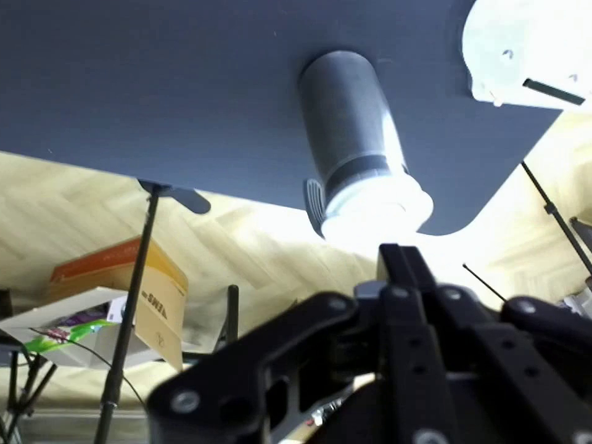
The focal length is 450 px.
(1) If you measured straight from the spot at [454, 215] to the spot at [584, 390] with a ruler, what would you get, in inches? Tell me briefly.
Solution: A string stretched from the spot at [454, 215] to the spot at [584, 390] would measure 25.2 inches.
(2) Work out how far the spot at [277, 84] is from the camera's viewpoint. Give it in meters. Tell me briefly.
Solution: From where the picture was taken, the spot at [277, 84] is about 0.540 meters away.
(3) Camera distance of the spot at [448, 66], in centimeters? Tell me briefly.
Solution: Seen from the camera, the spot at [448, 66] lies at a depth of 54.0 centimeters.
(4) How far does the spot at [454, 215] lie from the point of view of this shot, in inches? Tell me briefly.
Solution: The spot at [454, 215] has a depth from the camera of 28.1 inches.
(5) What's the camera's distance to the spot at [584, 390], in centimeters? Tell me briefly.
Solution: Measured from the camera, the spot at [584, 390] is 10.4 centimeters away.
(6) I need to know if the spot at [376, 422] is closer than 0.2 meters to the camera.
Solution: Yep
